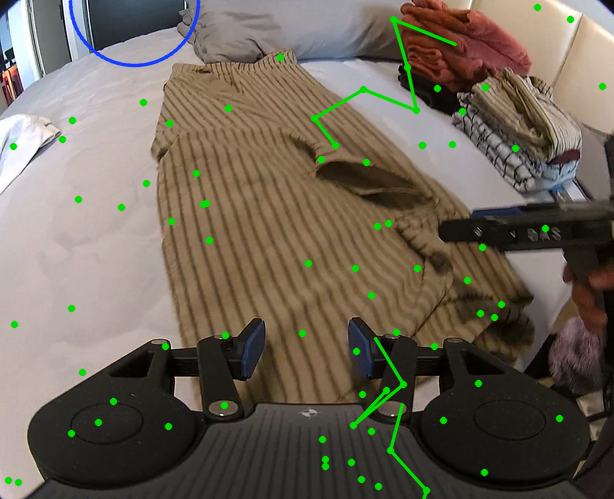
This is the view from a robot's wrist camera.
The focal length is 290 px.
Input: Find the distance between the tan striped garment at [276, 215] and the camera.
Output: ~26.0 centimeters
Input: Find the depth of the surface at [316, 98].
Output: ~45.3 centimeters
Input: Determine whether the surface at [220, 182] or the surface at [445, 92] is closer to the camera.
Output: the surface at [220, 182]
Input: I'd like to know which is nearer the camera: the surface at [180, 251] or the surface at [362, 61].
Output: the surface at [180, 251]
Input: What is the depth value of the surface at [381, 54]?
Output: ~62.9 centimeters
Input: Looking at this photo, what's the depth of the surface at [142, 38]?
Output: ~86.5 centimeters
